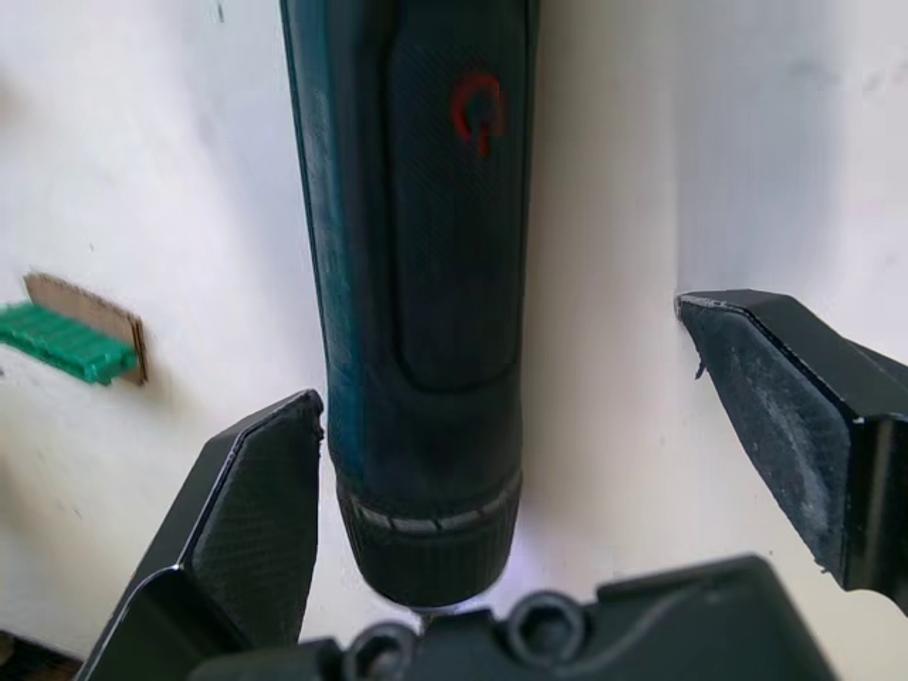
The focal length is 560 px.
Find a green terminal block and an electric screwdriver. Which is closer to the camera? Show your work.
Green terminal block: pixel (48, 336), depth ≈ 14.9 cm
Electric screwdriver: pixel (412, 91), depth ≈ 6.8 cm
Depths: 6.8 < 14.9
Answer: electric screwdriver
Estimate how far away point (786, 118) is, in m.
0.086
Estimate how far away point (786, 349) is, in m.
0.070
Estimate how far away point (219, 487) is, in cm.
7.2
